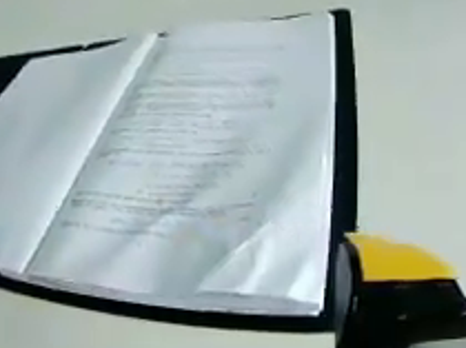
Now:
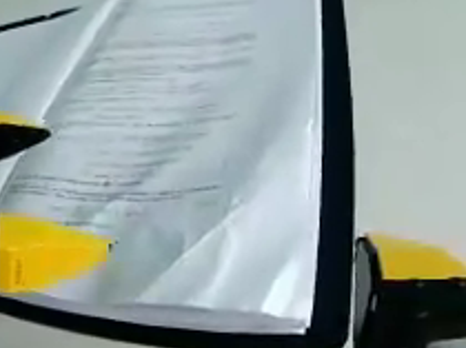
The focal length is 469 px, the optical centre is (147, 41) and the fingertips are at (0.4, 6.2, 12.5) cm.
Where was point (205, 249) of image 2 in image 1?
[245, 252]
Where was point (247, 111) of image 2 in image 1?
[275, 146]
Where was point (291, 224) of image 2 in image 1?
[311, 233]
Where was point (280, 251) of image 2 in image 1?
[303, 254]
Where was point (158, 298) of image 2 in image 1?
[211, 288]
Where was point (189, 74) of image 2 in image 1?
[224, 111]
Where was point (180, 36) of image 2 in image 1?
[214, 77]
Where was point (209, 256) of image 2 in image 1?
[249, 257]
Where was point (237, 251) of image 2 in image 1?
[271, 253]
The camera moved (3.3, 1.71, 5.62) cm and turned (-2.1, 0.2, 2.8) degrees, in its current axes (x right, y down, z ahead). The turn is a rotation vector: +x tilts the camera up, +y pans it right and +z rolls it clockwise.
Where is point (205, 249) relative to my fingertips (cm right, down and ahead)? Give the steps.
Same point in image 1: (245, 252)
Lens distortion: too large to triangulate
Depth ≈ 17.5 cm
Right of the camera ≈ 2.3 cm
Down from the camera ≈ 8.4 cm
Offset = (right, down, depth) - fingertips = (2.3, 8.4, 17.5) - (0.4, 6.2, 12.5) = (1.9, 2.2, 5.0) cm
Between the fingers? no
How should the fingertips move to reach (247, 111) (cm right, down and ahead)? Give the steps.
Same point in image 1: (275, 146)
Lens distortion: too large to triangulate
Depth ≈ 24.7 cm
Right of the camera ≈ 5.4 cm
Down from the camera ≈ 3.8 cm
Offset = (right, down, depth) - fingertips = (5.4, 3.8, 24.7) - (0.4, 6.2, 12.5) = (5.0, -2.4, 12.2) cm
Between the fingers? no
